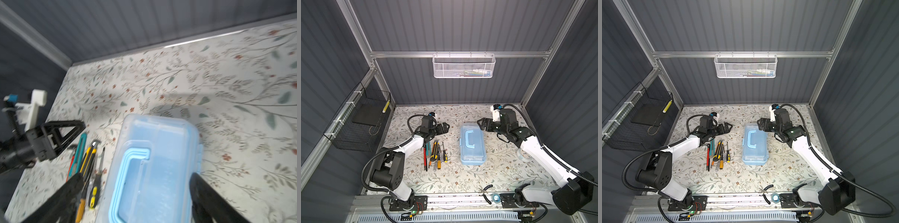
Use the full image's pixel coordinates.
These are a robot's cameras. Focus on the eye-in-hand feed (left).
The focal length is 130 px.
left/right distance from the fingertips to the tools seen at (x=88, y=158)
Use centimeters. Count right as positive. -15.6
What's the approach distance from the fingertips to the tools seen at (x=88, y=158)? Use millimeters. 243
